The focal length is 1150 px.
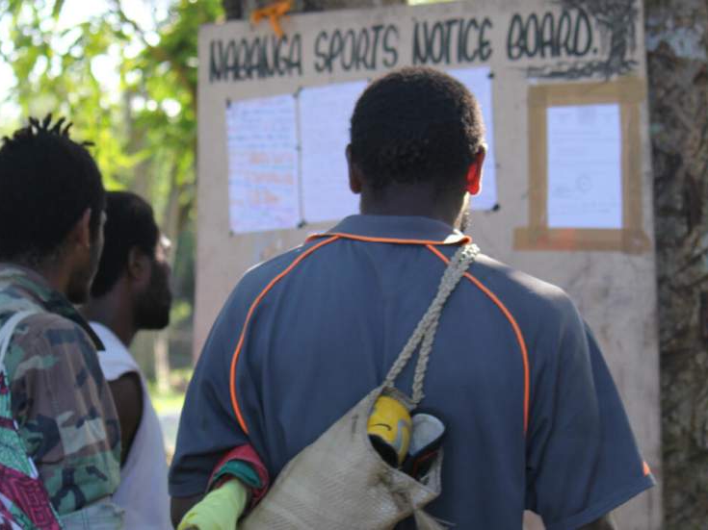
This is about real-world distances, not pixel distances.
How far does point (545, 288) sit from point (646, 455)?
5.03 feet

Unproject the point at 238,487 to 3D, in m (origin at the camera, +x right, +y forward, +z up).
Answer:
(-0.19, 1.89, -0.36)

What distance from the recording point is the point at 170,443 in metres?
6.61

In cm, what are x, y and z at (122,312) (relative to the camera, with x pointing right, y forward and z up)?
(-67, 337, -14)

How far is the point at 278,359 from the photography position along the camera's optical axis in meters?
1.97

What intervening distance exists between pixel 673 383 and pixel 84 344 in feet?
6.16

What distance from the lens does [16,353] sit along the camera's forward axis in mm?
2334

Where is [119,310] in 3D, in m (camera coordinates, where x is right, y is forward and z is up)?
(-0.68, 3.37, -0.13)

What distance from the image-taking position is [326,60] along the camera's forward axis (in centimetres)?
372

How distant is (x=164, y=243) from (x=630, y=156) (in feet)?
4.71

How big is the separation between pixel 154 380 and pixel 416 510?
21.3 metres

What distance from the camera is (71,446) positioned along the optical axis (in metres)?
2.32

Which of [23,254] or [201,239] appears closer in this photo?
[23,254]

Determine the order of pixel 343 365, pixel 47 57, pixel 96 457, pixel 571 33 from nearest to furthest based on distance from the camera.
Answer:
1. pixel 343 365
2. pixel 96 457
3. pixel 571 33
4. pixel 47 57

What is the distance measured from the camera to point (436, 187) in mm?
2051

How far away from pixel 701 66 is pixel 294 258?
1.95 metres

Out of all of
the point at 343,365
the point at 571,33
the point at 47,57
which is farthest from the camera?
the point at 47,57

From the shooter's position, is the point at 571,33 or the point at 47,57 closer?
the point at 571,33

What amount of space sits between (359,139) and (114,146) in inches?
226

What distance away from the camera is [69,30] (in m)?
6.64

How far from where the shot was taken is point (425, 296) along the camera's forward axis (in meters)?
1.93

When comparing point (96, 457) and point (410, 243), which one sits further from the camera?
point (96, 457)

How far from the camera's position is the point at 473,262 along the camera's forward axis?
198cm
